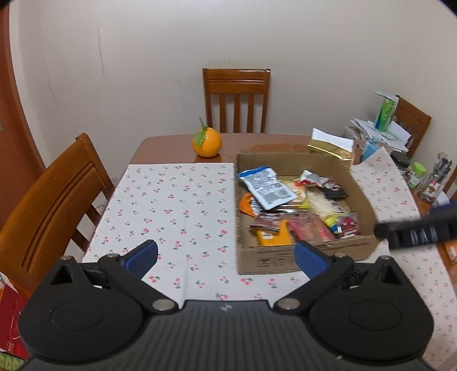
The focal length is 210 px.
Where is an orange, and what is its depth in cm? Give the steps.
Location: (207, 142)
Endpoints: (199, 155), (214, 129)
Apparent size = √((214 − 199)² + (155 − 129)²) = 30 px
True size ≈ 8.0 cm
Depth = focal length × true size / apparent size = 210 × 8.0 / 30 = 56.0 cm
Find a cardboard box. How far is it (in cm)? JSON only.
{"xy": [254, 259], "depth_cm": 28.7}
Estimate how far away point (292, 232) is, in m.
0.355
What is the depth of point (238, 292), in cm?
30.0
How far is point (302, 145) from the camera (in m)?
0.644
